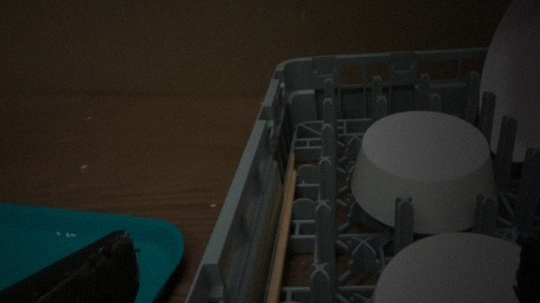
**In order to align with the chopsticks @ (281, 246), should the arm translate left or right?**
left

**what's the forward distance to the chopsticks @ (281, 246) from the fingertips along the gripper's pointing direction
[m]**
0.167 m

